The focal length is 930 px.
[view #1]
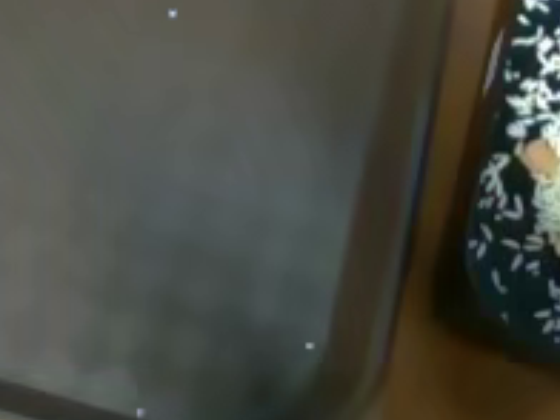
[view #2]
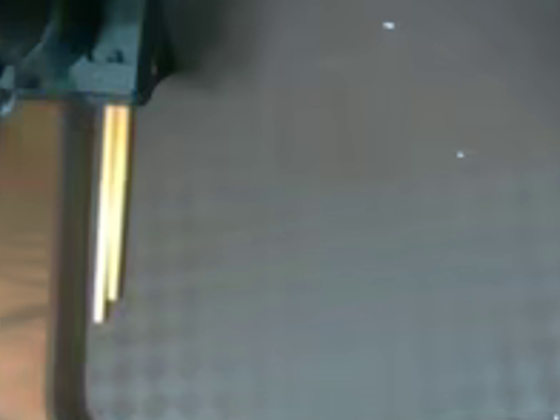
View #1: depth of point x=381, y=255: 29.2cm
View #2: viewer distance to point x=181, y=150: 49.6cm
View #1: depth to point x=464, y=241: 29.4cm
